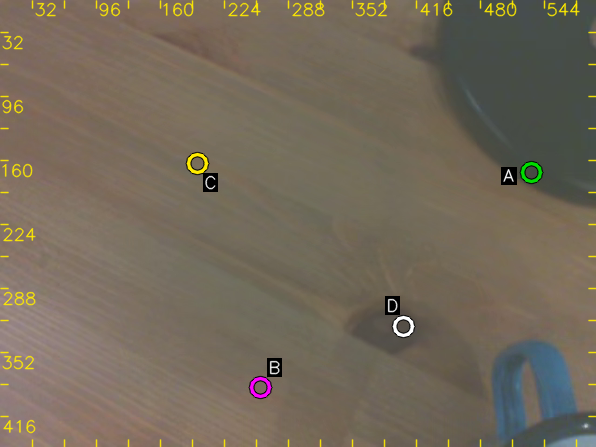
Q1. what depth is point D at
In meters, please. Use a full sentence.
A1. Along the camera's viewing axis, point D is 0.248m out.

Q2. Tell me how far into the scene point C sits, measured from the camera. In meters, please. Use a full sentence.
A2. Point C has a depth from the camera of 0.273m.

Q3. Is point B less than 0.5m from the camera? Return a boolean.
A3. true

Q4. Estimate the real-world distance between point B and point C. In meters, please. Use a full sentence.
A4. A string stretched from point B to point C would measure 0.108m.

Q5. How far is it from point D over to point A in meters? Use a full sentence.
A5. distance from point D to point A is roughly 0.092m

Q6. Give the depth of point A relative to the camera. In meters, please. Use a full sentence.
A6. In this image, the depth of point A is roughly 0.263m.

